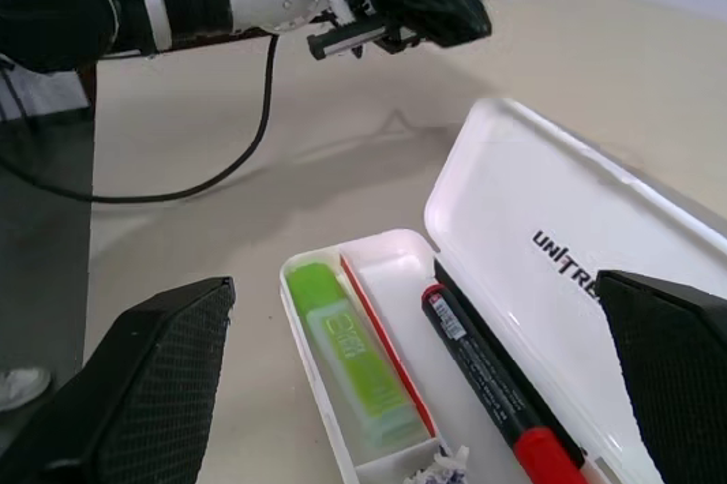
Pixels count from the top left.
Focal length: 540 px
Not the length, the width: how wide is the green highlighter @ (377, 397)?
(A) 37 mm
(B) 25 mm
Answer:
(B) 25 mm
